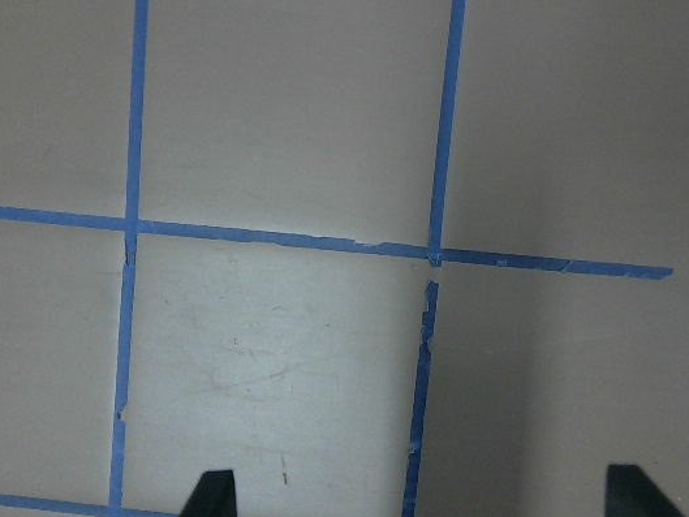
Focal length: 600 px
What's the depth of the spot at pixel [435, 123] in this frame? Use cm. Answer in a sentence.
In this image, the depth of the spot at pixel [435, 123] is roughly 46.4 cm.
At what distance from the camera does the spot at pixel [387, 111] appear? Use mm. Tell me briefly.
The spot at pixel [387, 111] sits 466 mm from the camera.
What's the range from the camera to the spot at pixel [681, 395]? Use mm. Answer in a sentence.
The range from the camera to the spot at pixel [681, 395] is 468 mm.
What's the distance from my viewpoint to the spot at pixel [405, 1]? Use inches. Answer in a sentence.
Seen from the camera, the spot at pixel [405, 1] lies at a depth of 18.0 in.
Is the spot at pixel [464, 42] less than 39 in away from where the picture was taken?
Yes
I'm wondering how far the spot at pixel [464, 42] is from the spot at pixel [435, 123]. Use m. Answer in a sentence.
The estimated distance from the spot at pixel [464, 42] to the spot at pixel [435, 123] is 0.064 m.
